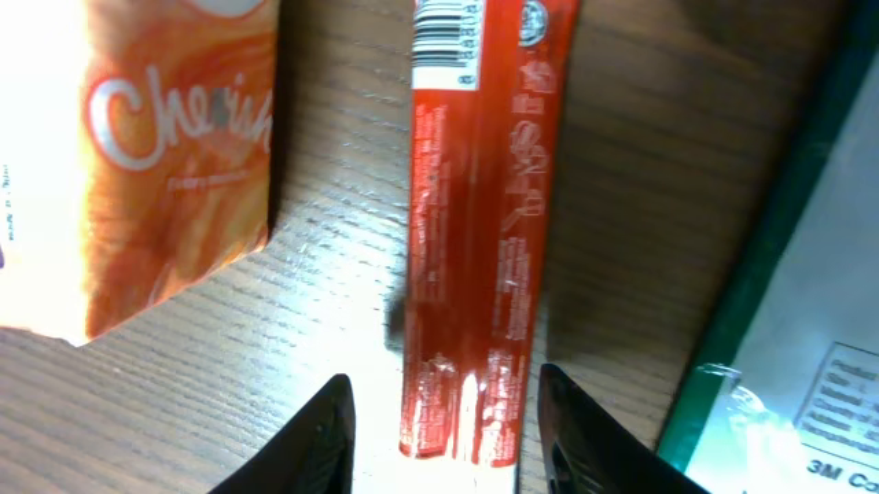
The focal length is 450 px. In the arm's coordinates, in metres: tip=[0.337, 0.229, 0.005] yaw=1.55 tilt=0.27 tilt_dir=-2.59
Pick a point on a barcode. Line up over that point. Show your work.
Barcode: at (447, 47)
Going straight down, the gripper lands at: (437, 398)
Offset right in the image ≈ 0.002 m
Offset up in the image ≈ 0.072 m
Image right, in the arm's axes = (cos(yaw), sin(yaw)) = (cos(1.55), sin(1.55)) = (0.021, 1.000)
Image up, in the arm's axes = (-sin(yaw), cos(yaw)) = (-1.000, 0.021)
Move = offset right * image right + offset up * image up = 0.002 * (0.021, 1.000) + 0.072 * (-1.000, 0.021) = (-0.072, 0.004) m
New position = tip + move = (0.337, 0.229) + (-0.072, 0.004) = (0.265, 0.233) m
Length of the move = sqrt((-0.072)^2 + 0.004^2) = 0.072 m
Lined up to begin with (within 0.02 m)? 0.072 >= 0.02, so no
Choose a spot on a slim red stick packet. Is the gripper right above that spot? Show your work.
Slim red stick packet: at (492, 43)
Going straight down, the gripper lands at: (437, 398)
Offset right in the image ≈ 0.011 m
Offset up in the image ≈ 0.072 m
Image right, in the arm's axes = (cos(yaw), sin(yaw)) = (cos(1.55), sin(1.55)) = (0.021, 1.000)
Image up, in the arm's axes = (-sin(yaw), cos(yaw)) = (-1.000, 0.021)
Move = offset right * image right + offset up * image up = 0.011 * (0.021, 1.000) + 0.072 * (-1.000, 0.021) = (-0.072, 0.013) m
New position = tip + move = (0.337, 0.229) + (-0.072, 0.013) = (0.265, 0.242) m
Length of the move = sqrt((-0.072)^2 + 0.013^2) = 0.073 m
Lined up (within 0.02 m)? 0.073 >= 0.02, so no
